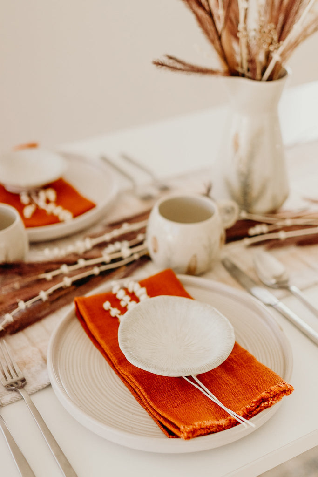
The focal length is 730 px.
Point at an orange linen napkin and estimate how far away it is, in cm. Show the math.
Location: (175, 391)
Endpoints: (76, 311), (253, 414)
Size in the image = √((253 − 76)² + (414 − 311)²) = 205 px
Physical size ≈ 21.2 cm
Depth = focal length × physical size ÷ size in the image = 730 × 21.2 ÷ 205 = 75.5 cm
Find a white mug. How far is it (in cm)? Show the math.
Location: (188, 232)
Endpoints: (149, 254), (237, 204)
Size in the image = √((237 − 149)² + (254 − 204)²) = 101 px
Physical size ≈ 12.9 cm
Depth = focal length × physical size ÷ size in the image = 730 × 12.9 ÷ 101 = 93.2 cm
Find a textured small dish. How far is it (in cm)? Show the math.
Location: (175, 336)
Endpoints: (118, 332), (234, 340)
Size in the image = √((234 − 118)² + (340 − 332)²) = 116 px
Physical size ≈ 12.7 cm
Depth = focal length × physical size ÷ size in the image = 730 × 12.7 ÷ 116 = 79.9 cm
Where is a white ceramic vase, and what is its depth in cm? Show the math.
Location: (254, 145)
Endpoints: (252, 79), (257, 212)
Size in the image = √((257 − 252)² + (212 − 79)²) = 133 px
Physical size ≈ 18.6 cm
Depth = focal length × physical size ÷ size in the image = 730 × 18.6 ÷ 133 = 102.1 cm
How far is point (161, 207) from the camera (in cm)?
95.7
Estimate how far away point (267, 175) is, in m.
1.03
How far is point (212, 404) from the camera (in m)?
0.73
